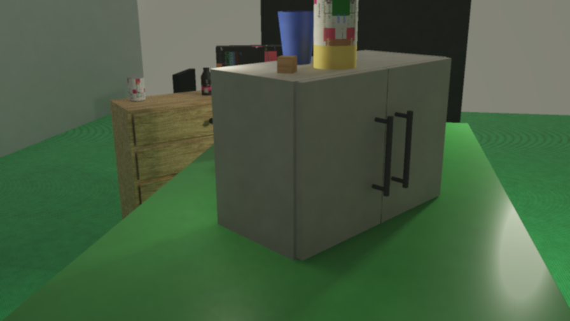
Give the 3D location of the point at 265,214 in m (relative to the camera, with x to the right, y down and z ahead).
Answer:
(-0.033, 0.092, 0.917)

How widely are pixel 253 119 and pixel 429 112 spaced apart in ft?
1.25

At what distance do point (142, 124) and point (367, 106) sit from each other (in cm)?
159.4

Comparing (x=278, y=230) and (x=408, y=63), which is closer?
(x=278, y=230)

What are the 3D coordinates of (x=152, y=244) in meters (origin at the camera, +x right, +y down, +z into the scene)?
(-0.233, 0.149, 0.949)

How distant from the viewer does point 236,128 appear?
0.93m

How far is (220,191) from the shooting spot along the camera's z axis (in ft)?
3.29

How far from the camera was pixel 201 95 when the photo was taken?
8.541ft

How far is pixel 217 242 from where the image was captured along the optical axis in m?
0.96

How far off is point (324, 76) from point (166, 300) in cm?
41.7

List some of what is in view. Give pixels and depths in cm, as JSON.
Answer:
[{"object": "cup", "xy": [297, 34], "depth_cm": 96.7}, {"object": "cube", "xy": [287, 64], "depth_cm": 88.0}]

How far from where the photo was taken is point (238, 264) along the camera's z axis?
87.7 cm

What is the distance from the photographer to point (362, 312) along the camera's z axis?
74.3cm

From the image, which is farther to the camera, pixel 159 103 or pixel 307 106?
pixel 159 103

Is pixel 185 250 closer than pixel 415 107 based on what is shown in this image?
Yes

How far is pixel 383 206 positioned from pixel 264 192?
0.817ft

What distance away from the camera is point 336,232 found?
36.67 inches

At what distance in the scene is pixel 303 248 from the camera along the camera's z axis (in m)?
0.88
